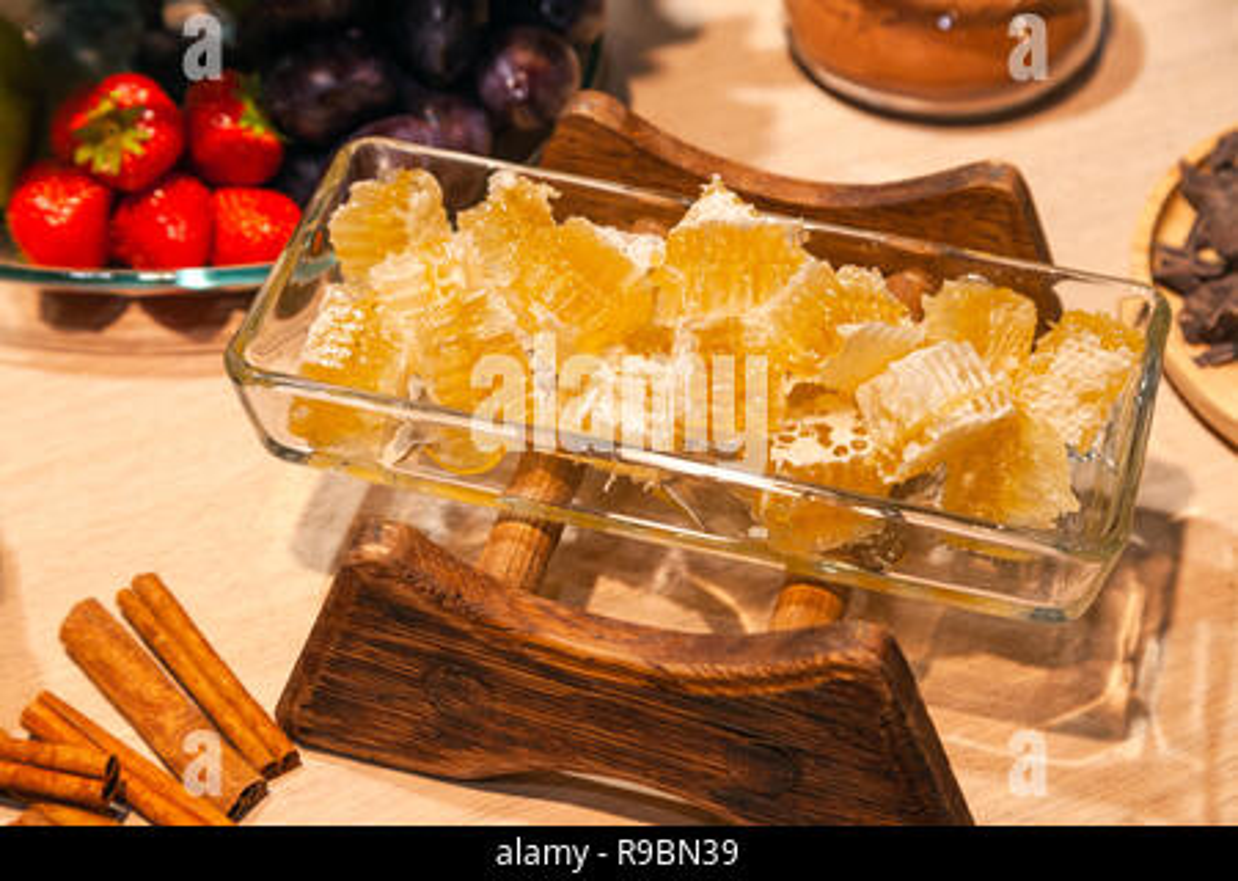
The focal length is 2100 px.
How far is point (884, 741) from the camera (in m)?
0.530
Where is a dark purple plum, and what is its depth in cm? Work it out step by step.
Pixel: (438, 125)
Opposite edges: (356, 133), (488, 128)
Apparent size = sqrt((488 - 356)^2 + (133 - 128)^2) = 132 px
Actual size ≈ 4.3 cm
Distance = focal length * actual size / apparent size = 2100 * 4.3 / 132 = 68.4 cm
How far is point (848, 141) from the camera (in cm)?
77.4
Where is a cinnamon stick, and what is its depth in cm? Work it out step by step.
Pixel: (158, 708)
Opposite edges: (70, 612), (251, 805)
Apparent size = sqrt((251 - 70)^2 + (805 - 612)^2) = 265 px
Actual size ≈ 7.5 cm
Distance = focal length * actual size / apparent size = 2100 * 7.5 / 265 = 59.4 cm
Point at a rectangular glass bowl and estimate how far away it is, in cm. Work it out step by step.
Pixel: (697, 477)
Opposite edges: (243, 328), (1126, 502)
Apparent size = sqrt((1126 - 243)^2 + (502 - 328)^2) = 900 px
Actual size ≈ 24.5 cm
Distance = focal length * actual size / apparent size = 2100 * 24.5 / 900 = 57.2 cm
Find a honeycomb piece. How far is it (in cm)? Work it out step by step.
Pixel: (562, 268)
Opposite edges: (474, 207), (645, 326)
Apparent size = sqrt((645 - 474)^2 + (326 - 207)^2) = 208 px
Actual size ≈ 5.7 cm
Distance = focal length * actual size / apparent size = 2100 * 5.7 / 208 = 57.5 cm
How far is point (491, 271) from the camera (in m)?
0.588
